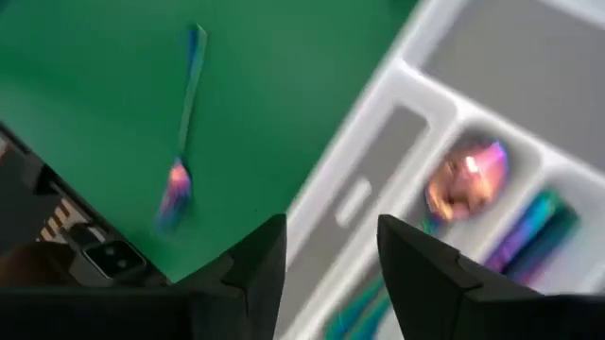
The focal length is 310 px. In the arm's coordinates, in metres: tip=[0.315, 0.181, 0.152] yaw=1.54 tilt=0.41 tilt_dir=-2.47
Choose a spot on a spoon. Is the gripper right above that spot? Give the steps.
Spoon: pixel (465, 179)
Where the gripper would land: (364, 185)
Gap right in the image ≈ 0.070 m
Gap up in the image ≈ 0.008 m
Image right, in the arm's axes = (cos(yaw), sin(yaw)) = (cos(1.54), sin(1.54)) = (0.031, 1.000)
Image up, in the arm's axes = (-sin(yaw), cos(yaw)) = (-1.000, 0.031)
Move = gap right · image right + gap up · image up = 0.070 · (0.031, 1.000) + 0.008 · (-1.000, 0.031) = (-0.006, 0.070) m
Target = tip + move = (0.315, 0.181) + (-0.006, 0.070) = (0.309, 0.251) m
Distance to move = √((-0.006)² + 0.070²) = 0.070 m
Lined up (within 0.02 m)? 0.070 ≥ 0.02, so no
